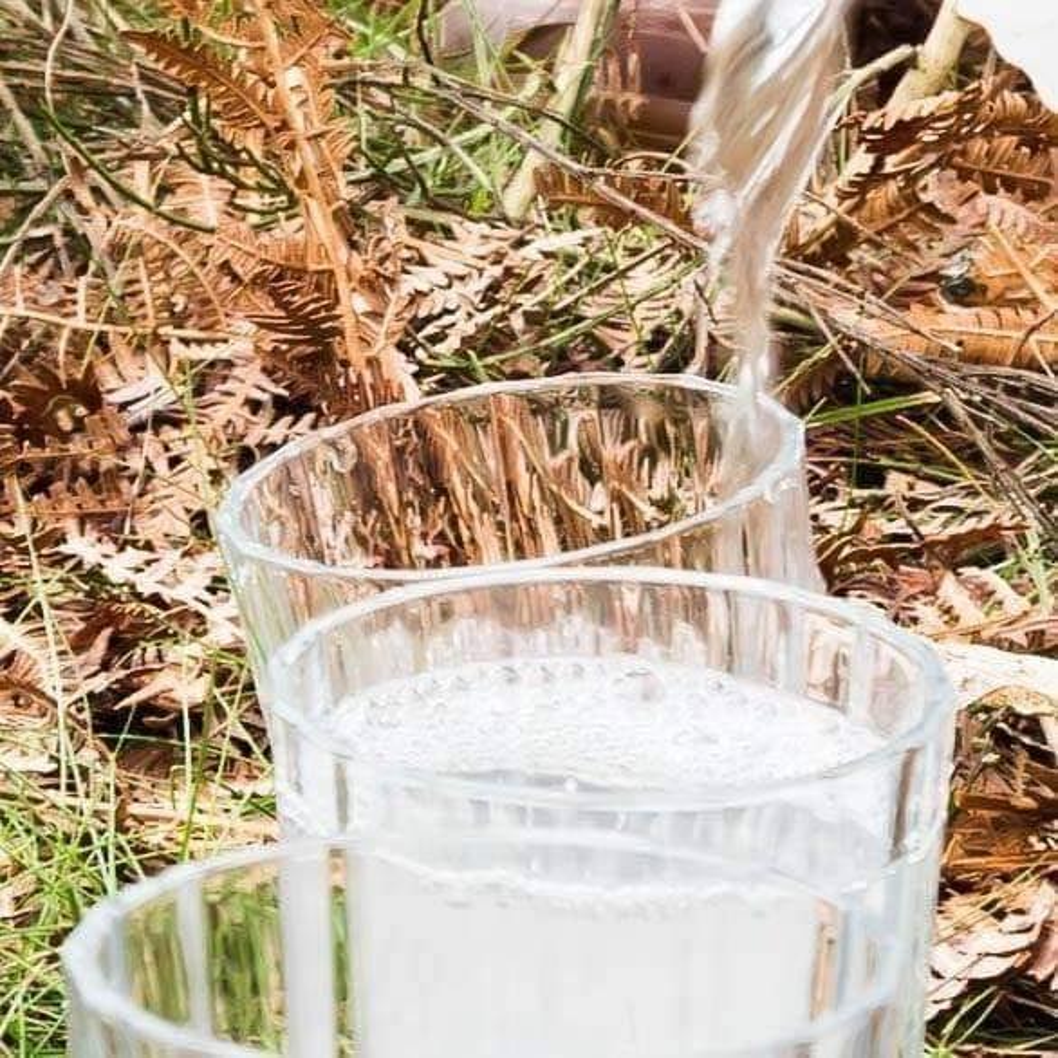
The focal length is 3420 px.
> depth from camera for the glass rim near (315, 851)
About 33.4 centimetres.
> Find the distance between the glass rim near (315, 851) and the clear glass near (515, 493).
~18.9 centimetres
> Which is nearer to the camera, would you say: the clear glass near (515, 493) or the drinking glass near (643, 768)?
The drinking glass, it seems.
